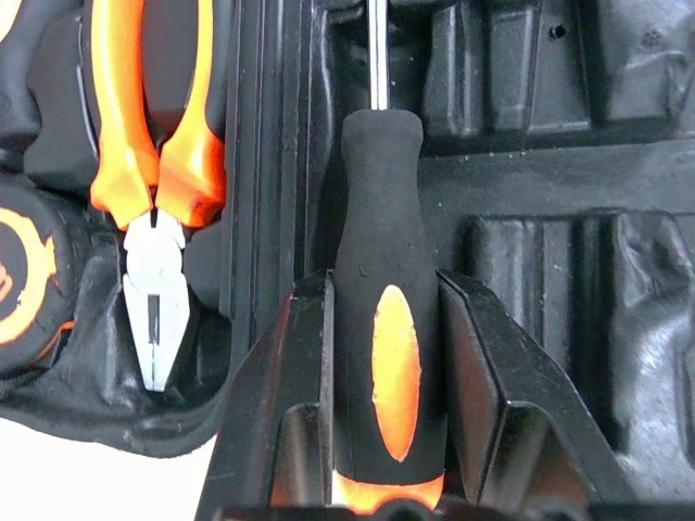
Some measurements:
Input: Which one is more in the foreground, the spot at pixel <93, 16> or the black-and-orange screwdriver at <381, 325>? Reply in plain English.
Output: Comparing the spot at pixel <93, 16> with the black-and-orange screwdriver at <381, 325>, the nearer to the camera is the black-and-orange screwdriver at <381, 325>.
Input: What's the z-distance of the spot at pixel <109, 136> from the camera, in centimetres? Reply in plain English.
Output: From the lens, the spot at pixel <109, 136> is about 11.0cm away.
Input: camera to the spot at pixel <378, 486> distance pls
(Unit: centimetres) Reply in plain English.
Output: In this image, the depth of the spot at pixel <378, 486> is roughly 7.7cm.
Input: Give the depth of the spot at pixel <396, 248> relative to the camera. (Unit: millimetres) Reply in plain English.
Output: The depth of the spot at pixel <396, 248> is 79mm.
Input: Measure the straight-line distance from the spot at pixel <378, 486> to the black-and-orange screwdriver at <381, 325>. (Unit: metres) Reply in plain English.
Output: A straight line from the spot at pixel <378, 486> to the black-and-orange screwdriver at <381, 325> would be 0.030m long.
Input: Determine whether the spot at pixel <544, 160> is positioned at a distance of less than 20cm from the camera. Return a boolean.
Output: true
